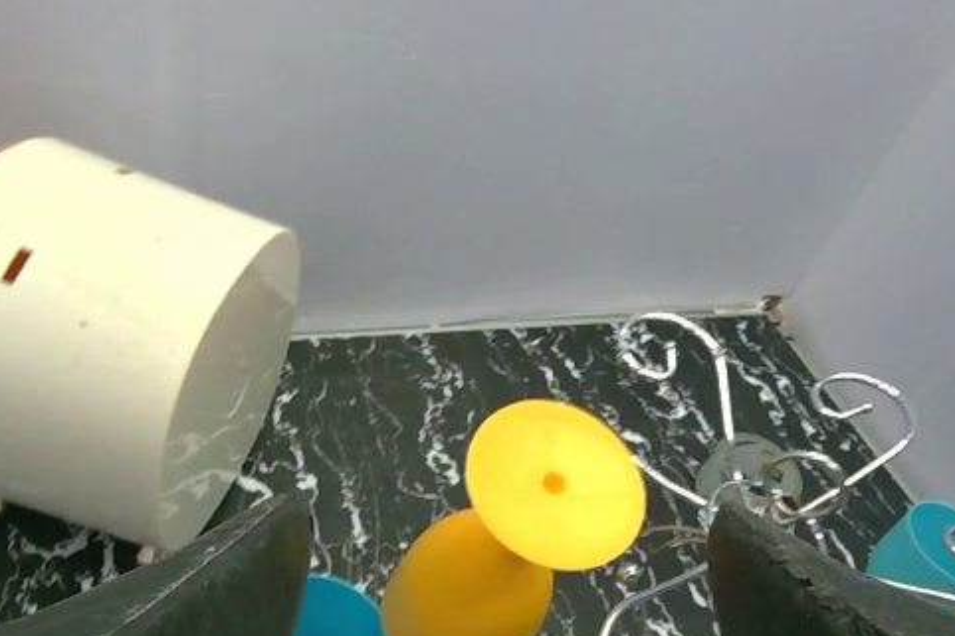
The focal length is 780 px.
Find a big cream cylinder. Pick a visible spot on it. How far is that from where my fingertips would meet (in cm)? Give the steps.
Where the fingertips would meet: pixel (505, 512), depth ~ 14.9 cm
Big cream cylinder: pixel (96, 318), depth ~ 42.4 cm
Ahead = object depth - fingertip depth = 42.4 - 14.9 = 27.5 cm
Right of the fingertips ~ -22.9 cm
Down from the fingertips ~ -7.1 cm
Distance = sqrt(ahead**2 + right**2 + down**2) = sqrt(27.5**2 + (-22.9)**2 + (-7.1)**2) = 36.5 cm
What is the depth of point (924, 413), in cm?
91.5
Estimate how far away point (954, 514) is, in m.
0.636
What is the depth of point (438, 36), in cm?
64.3
